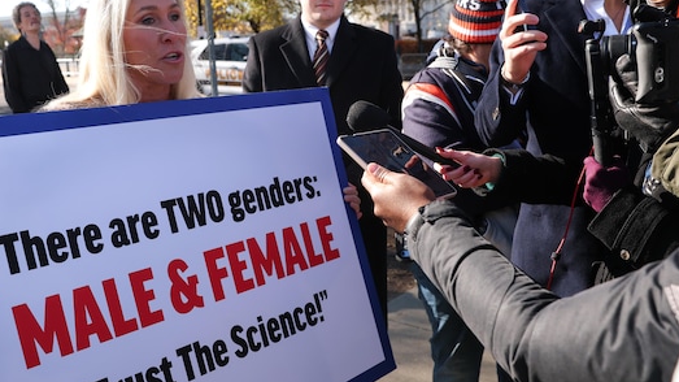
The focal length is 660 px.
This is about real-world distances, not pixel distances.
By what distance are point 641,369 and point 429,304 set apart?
5.74ft

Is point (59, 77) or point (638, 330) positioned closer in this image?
point (638, 330)

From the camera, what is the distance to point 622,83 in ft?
5.22

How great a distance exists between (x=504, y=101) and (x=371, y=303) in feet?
2.49

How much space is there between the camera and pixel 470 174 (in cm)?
209

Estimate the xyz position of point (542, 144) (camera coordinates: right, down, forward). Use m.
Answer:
(0.70, -0.16, 2.30)

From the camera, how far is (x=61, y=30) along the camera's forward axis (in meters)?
69.5

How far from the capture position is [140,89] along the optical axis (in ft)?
7.15

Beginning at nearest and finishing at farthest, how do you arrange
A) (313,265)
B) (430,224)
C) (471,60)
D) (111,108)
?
(430,224) → (111,108) → (313,265) → (471,60)

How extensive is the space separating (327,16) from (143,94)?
160 cm

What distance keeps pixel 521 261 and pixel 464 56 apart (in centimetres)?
89

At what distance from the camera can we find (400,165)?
157cm

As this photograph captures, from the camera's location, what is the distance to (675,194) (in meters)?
1.37

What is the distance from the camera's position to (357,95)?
11.5 feet

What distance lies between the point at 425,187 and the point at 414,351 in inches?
96.1

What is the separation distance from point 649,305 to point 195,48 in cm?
1642

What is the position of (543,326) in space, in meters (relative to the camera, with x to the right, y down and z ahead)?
(0.32, 0.21, 1.04)

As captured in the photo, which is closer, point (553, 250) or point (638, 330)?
point (638, 330)

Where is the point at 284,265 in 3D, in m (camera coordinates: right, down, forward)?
(-0.15, 0.21, 1.84)

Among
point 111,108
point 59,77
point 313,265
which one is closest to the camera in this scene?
point 111,108

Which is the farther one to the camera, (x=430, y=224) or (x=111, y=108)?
(x=111, y=108)

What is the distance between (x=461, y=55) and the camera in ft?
8.87

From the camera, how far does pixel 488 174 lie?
2.12 metres
